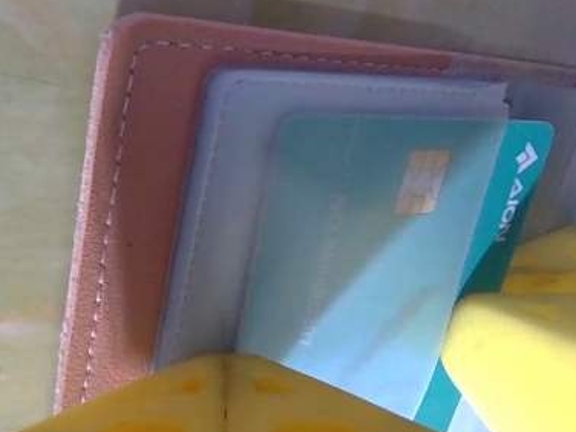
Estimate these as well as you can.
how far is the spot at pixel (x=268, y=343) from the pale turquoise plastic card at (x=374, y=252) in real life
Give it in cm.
About 2.3 cm.
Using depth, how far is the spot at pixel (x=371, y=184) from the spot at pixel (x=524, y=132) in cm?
About 3.2 cm.
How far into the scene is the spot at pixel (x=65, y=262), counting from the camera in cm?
About 8.0 cm.
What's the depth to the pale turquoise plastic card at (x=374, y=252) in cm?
About 10.1 cm.
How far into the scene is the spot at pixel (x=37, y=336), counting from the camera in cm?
About 8.2 cm.
